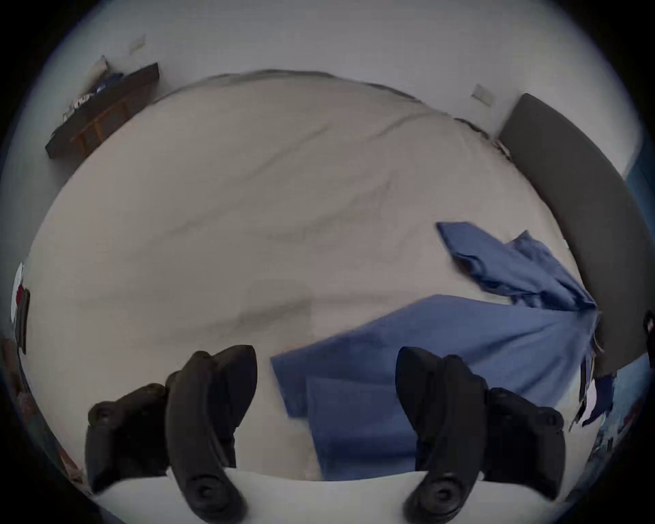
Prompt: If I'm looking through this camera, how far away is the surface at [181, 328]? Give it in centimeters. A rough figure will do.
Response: Around 12 centimeters.

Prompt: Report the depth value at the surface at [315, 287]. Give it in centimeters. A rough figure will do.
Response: Around 15 centimeters.

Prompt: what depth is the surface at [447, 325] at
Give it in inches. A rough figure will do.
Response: Around 6 inches.

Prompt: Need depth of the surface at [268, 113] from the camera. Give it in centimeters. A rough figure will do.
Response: Around 30 centimeters.

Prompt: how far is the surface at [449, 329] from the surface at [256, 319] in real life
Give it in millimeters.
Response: Around 165 millimeters.

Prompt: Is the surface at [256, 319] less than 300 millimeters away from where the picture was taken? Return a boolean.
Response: True

